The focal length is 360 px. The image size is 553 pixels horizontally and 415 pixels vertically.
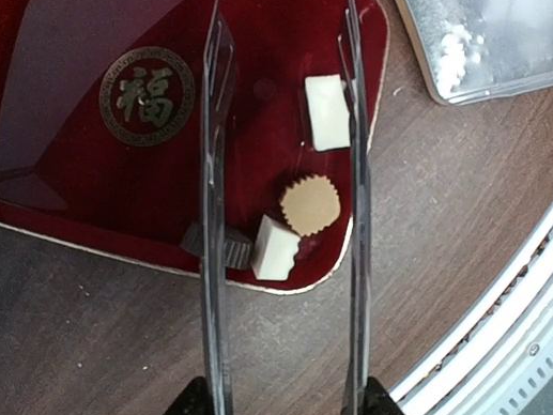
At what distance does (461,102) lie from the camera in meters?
0.184

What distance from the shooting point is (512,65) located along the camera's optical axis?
185mm

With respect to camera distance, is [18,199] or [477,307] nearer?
[18,199]

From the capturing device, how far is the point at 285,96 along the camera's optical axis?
0.183 metres

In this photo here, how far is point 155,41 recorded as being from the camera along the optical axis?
0.575ft

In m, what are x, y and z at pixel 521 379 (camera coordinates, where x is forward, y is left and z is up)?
(0.217, -0.194, -0.136)

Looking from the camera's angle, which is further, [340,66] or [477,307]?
[477,307]

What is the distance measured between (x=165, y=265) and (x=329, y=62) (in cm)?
13.7

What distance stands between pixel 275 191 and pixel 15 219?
0.152 meters

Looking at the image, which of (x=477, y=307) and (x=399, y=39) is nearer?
(x=399, y=39)

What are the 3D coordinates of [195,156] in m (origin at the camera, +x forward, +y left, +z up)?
(0.185, 0.043, 0.027)

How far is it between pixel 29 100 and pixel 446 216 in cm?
26.1

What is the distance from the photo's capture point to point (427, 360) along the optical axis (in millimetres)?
212

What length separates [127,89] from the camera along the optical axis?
0.583ft

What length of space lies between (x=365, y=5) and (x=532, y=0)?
0.448ft

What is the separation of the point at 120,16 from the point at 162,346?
7.71 inches

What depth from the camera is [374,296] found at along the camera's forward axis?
0.666ft

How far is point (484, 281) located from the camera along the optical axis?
0.206 metres

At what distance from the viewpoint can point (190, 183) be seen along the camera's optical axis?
0.187 metres

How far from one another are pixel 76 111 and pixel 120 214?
65 mm

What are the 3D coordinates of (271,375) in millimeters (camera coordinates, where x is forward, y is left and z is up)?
(207, 3, -105)
